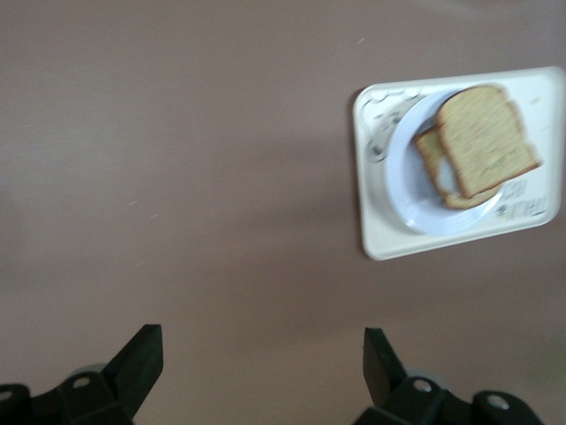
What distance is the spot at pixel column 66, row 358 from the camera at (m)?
roughly 0.471 m
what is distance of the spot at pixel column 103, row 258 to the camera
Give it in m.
roughly 0.459 m
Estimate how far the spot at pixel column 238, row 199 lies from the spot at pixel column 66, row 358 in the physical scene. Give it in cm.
roughly 32.4 cm
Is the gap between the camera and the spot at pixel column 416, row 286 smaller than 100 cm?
yep
